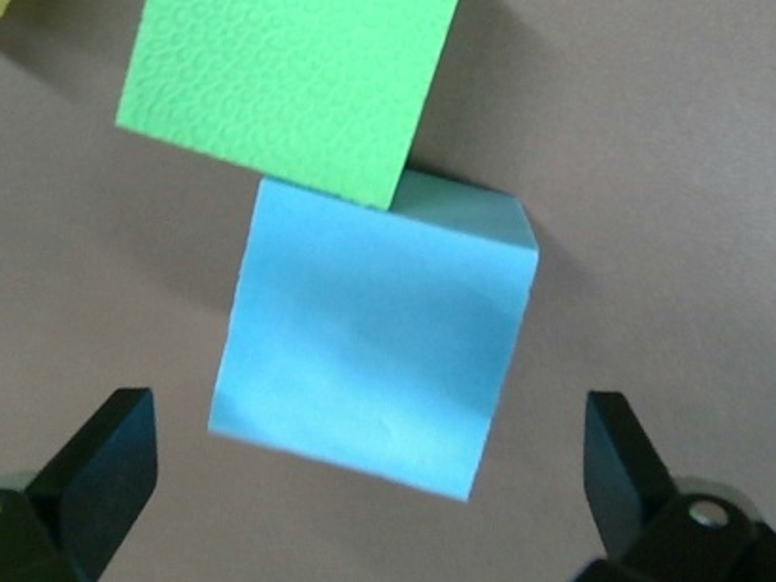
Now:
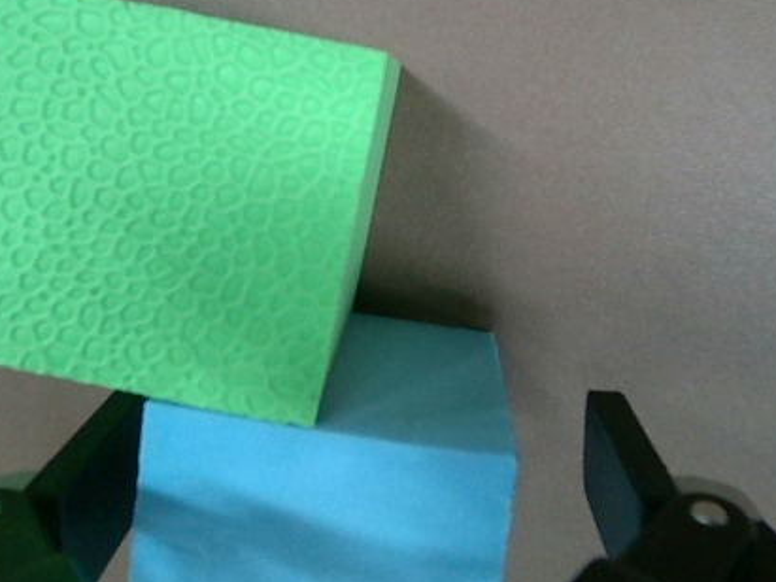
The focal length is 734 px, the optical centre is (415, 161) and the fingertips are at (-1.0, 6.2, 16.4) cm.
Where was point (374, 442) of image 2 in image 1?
[429, 227]
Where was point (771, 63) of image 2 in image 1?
out of view
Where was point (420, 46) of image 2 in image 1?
out of view
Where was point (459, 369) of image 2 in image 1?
[494, 209]
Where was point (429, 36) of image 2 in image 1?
out of view
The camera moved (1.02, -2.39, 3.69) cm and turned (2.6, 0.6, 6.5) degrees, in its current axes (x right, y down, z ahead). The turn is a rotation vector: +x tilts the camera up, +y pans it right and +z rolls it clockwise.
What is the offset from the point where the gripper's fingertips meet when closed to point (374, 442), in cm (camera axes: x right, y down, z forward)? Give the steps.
In image 1: (429, 227)
Lens distortion: small
With the camera's turn undone = (429, 227) rotated by (-2.6, -0.6, -6.5) degrees = (431, 259)
Shift in y = 259 - 442 = -183 px
Pixels from centre = 259 - 161 = 98 px
Depth = (focal length * move down - pixels from centre * move ahead) / shift = (734 * (-2.39) - 98 * 3.69) / (-183) = (-1754.26 - 361.62) / (-183) = -2115.88 / (-183) = 11.6 cm
Right of the camera = (x - centre x) * depth / focal length = (374 - 415) * 11.6 / 734 = -0.6 cm
Down from the camera = (y - centre y) * depth / focal length = (442 - 161) * 11.6 / 734 = 4.4 cm
From the fingertips = (right, down, depth) - fingertips = (-0.6, 4.4, 11.6) - (-1.0, 6.2, 16.4) = (0.4, -1.8, -4.8) cm
Would the fingertips close on that exact spot? no
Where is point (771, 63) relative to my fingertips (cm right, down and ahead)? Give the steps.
In image 1: out of view, so can't triangulate
Estimated depth ~ 16.8 cm
Right of the camera = (x - centre x) * depth / focal length = (771 - 415) * 16.8 / 734 = 8.1 cm
Down from the camera = (y - centre y) * depth / focal length = (63 - 161) * 16.8 / 734 = -2.2 cm
From the fingertips = (right, down, depth) - fingertips = (8.1, -2.2, 16.8) - (-1.0, 6.2, 16.4) = (9.1, -8.4, 0.4) cm
Would the fingertips close on that exact spot? no
